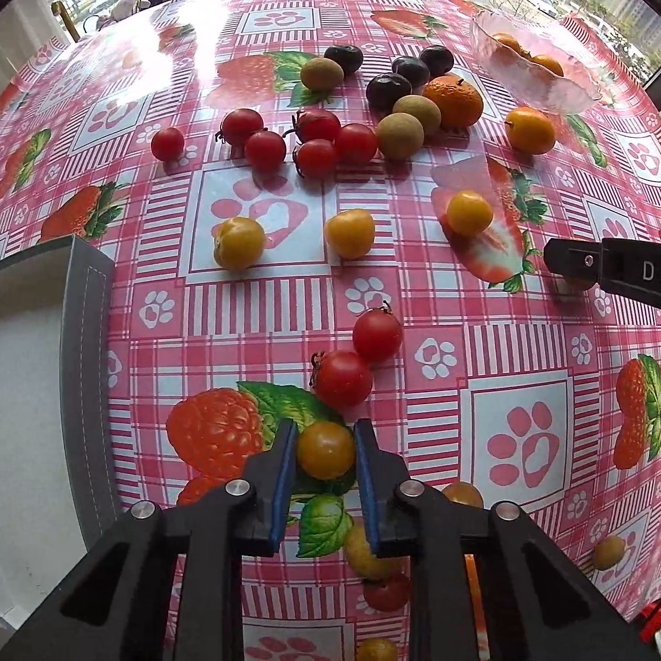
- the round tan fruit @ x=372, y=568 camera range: 10.1 centimetres
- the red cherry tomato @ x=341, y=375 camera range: 11.4 centimetres
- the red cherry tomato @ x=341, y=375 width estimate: 2.3 centimetres
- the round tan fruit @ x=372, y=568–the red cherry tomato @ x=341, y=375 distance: 7.9 centimetres
